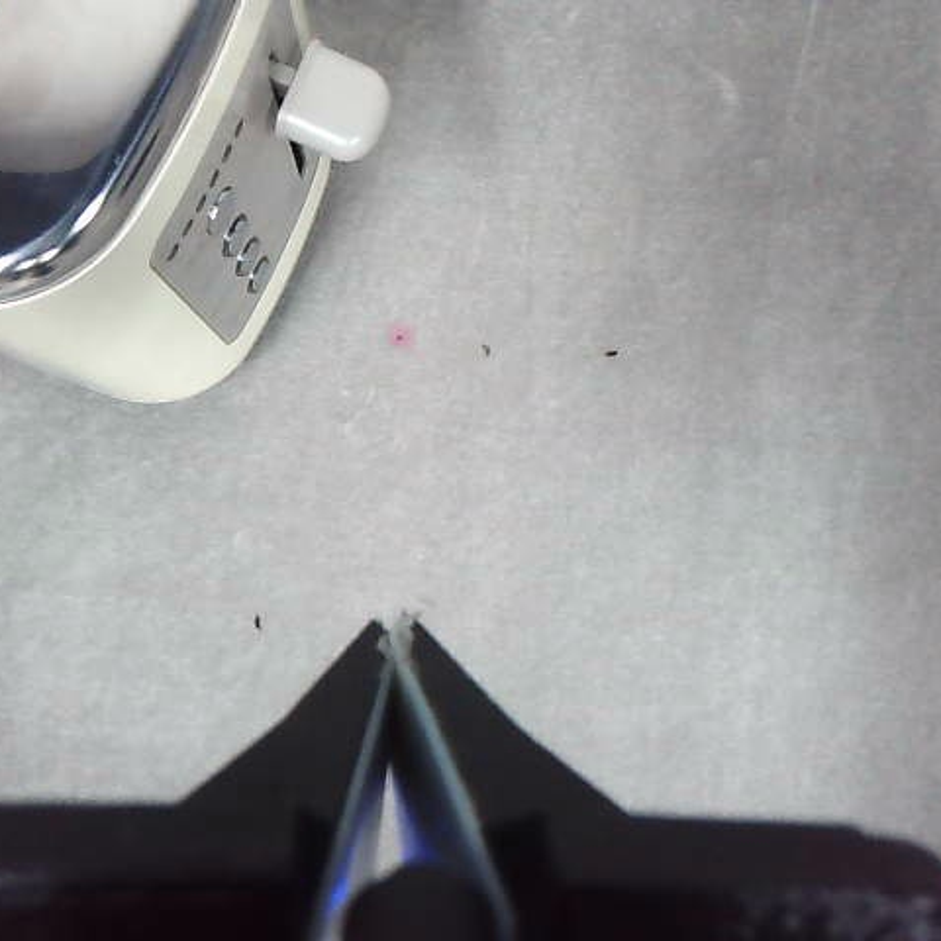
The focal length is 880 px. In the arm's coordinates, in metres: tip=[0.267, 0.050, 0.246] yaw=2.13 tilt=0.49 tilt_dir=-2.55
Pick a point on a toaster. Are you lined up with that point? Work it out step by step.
Toaster: at (73, 181)
Where the gripper would land: (414, 597)
Error right in the picture ≈ -0.072 m
Error up in the picture ≈ 0.091 m
Picture right, in the arm's axes = (cos(yaw), sin(yaw)) = (cos(2.13), sin(2.13)) = (-0.531, 0.848)
Picture up, in the arm's axes = (-sin(yaw), cos(yaw)) = (-0.848, -0.531)
Move = error right × picture right + error up × picture up = -0.072 × (-0.531, 0.848) + 0.091 × (-0.848, -0.531) = (-0.039, -0.109) m
Target = tip + move = (0.267, 0.050) + (-0.039, -0.109) = (0.228, -0.059) m
Distance to move = √((-0.039)² + (-0.109)²) = 0.116 m
Lined up (within 0.02 m)? 0.116 ≥ 0.02, so no
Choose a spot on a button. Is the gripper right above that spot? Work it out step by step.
Button: at (234, 236)
Where the gripper would land: (414, 597)
Error right in the picture ≈ -0.054 m
Error up in the picture ≈ 0.108 m
Picture right, in the arm's axes = (cos(yaw), sin(yaw)) = (cos(2.13), sin(2.13)) = (-0.531, 0.848)
Picture up, in the arm's axes = (-sin(yaw), cos(yaw)) = (-0.848, -0.531)
Move = error right × picture right + error up × picture up = -0.054 × (-0.531, 0.848) + 0.108 × (-0.848, -0.531) = (-0.063, -0.103) m
Target = tip + move = (0.267, 0.050) + (-0.063, -0.103) = (0.204, -0.053) m
Distance to move = √((-0.063)² + (-0.103)²) = 0.121 m
Lined up (within 0.02 m)? 0.121 ≥ 0.02, so no
